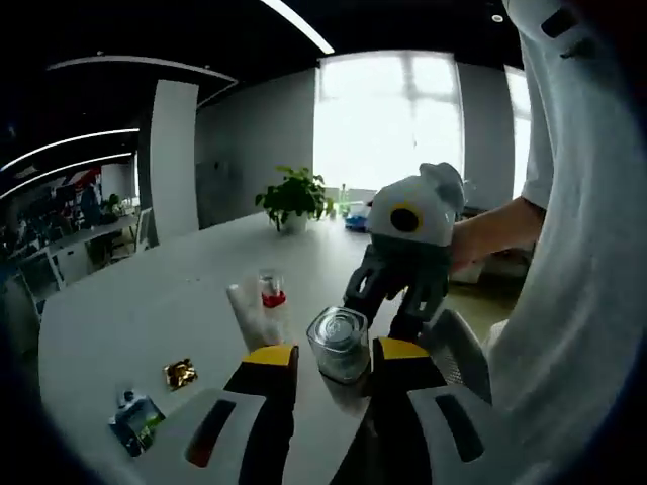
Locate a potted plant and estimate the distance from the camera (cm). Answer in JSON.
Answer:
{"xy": [293, 197], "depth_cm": 103.5}

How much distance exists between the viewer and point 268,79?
2378mm

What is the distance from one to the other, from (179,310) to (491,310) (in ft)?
7.762

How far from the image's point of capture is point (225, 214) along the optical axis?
328.5 cm

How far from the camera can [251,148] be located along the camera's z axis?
109.37 inches

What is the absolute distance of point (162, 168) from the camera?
202.3cm

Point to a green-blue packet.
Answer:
(136, 419)

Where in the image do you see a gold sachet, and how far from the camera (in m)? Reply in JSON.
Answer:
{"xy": [180, 374], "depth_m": 0.264}

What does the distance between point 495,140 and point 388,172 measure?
1.382 meters

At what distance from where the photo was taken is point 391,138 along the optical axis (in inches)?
84.68

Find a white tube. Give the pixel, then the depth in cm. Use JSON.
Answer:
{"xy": [242, 307], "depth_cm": 26.0}

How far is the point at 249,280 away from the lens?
274 millimetres

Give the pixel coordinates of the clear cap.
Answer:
(339, 342)

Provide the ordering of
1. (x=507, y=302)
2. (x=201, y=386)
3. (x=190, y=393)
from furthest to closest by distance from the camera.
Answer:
(x=507, y=302) → (x=201, y=386) → (x=190, y=393)

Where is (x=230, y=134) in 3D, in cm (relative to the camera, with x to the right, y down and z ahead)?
(-153.7, -170.9, 284.2)

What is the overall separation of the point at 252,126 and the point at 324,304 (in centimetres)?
305.6

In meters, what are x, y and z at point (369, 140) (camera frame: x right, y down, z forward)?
(0.480, -1.180, 2.261)

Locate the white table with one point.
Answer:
(131, 303)

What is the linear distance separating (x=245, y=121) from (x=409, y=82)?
2.363 metres

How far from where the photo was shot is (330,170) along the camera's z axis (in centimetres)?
255.7

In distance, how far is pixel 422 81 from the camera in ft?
5.766

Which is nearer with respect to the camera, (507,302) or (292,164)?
(507,302)

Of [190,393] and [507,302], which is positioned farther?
[507,302]
